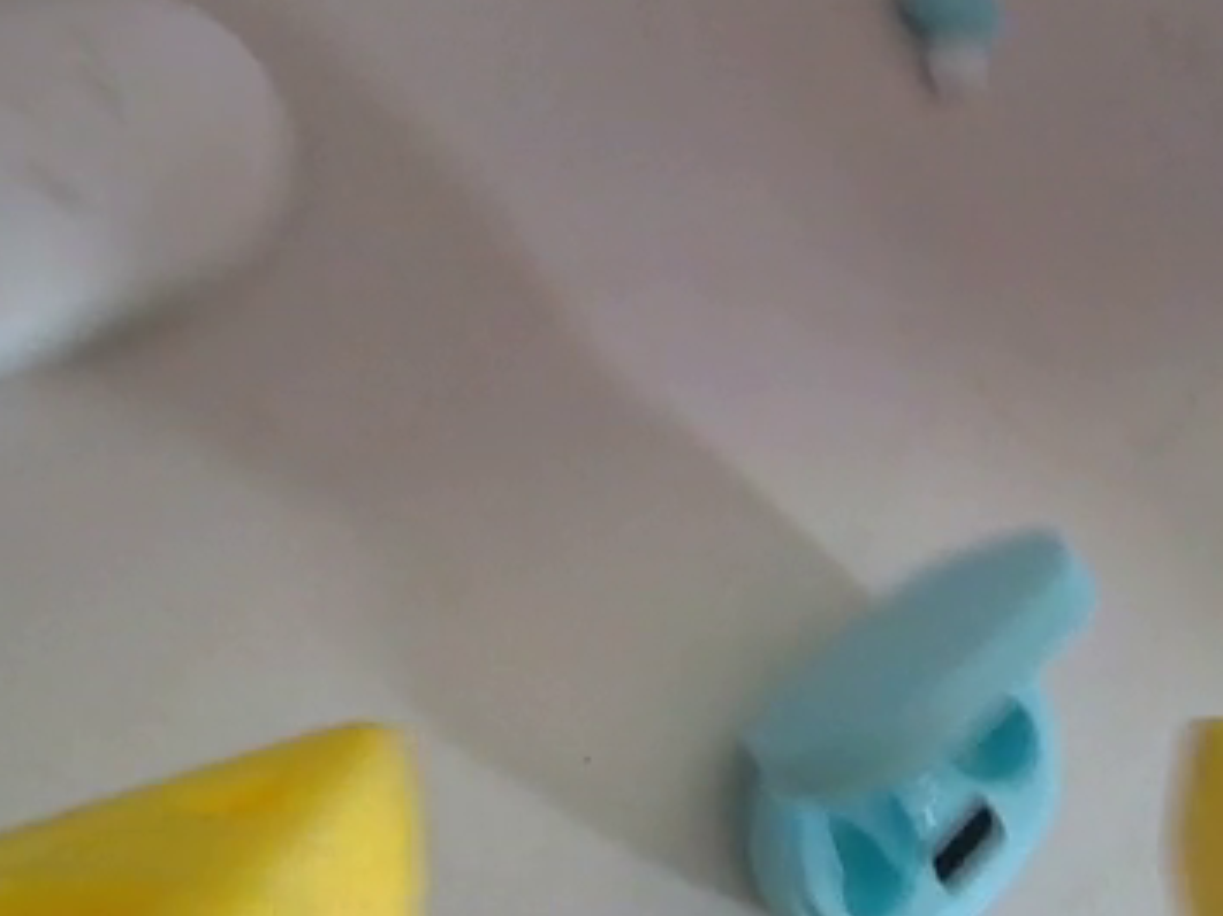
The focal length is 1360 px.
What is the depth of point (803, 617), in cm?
23.1
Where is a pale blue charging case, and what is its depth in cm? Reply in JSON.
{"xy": [903, 772], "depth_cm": 17.6}
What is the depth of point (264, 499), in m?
0.19
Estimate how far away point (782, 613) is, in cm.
22.8
